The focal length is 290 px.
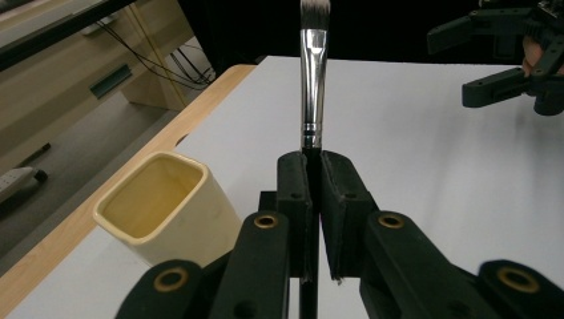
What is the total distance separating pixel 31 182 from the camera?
5.283ft

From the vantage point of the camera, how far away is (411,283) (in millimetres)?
53

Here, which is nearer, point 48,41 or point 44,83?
point 48,41

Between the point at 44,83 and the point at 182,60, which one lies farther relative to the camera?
the point at 182,60

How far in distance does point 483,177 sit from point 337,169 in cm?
27.7

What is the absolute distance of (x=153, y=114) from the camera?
6.018ft

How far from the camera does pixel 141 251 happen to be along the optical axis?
20.4cm

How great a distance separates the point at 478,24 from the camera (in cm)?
28.1

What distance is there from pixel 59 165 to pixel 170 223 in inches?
75.34

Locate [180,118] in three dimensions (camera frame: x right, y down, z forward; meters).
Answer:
(-0.196, -0.078, 0.552)

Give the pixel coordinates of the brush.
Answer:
(313,73)

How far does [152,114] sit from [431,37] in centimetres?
183.9

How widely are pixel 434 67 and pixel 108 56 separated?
1388 mm

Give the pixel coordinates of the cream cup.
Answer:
[166,213]

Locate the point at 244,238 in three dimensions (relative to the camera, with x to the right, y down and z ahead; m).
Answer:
(-0.009, 0.018, 0.066)

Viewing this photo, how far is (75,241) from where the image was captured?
39.5 cm

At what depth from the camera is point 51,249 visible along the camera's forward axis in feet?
1.290

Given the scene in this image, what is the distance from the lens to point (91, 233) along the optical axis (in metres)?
0.368

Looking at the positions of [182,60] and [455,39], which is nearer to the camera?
[455,39]
